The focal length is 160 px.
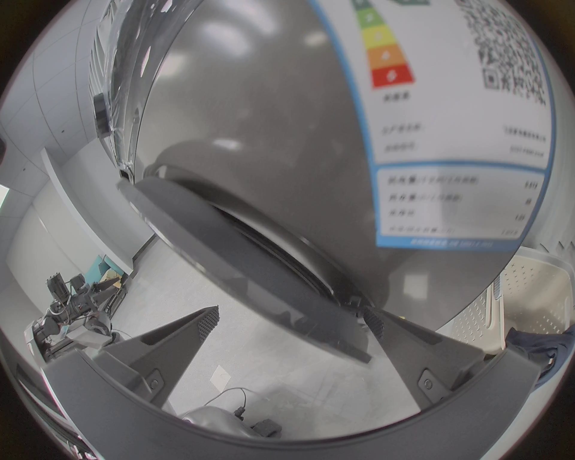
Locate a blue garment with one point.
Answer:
(539, 350)

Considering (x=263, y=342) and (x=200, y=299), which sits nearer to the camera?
(x=263, y=342)

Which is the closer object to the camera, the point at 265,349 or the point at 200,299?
the point at 265,349

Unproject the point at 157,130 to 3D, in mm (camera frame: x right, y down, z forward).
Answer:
(-79, -61, 67)

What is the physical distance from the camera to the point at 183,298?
1.031 meters

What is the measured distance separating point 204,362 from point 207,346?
0.300ft

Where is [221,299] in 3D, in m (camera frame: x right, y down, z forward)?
(-0.417, 0.439, 0.887)

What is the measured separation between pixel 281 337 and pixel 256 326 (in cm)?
14.6

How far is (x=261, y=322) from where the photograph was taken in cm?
67.3

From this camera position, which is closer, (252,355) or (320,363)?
(320,363)

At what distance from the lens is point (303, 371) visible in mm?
450

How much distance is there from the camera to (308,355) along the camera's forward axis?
494mm

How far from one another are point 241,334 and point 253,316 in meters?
0.109

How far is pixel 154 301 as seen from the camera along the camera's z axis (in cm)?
115.2

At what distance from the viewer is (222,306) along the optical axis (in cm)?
84.2

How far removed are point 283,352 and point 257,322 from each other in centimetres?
20.3

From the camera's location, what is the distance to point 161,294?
1189mm

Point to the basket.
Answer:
[539, 294]

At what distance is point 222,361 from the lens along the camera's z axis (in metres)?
0.574
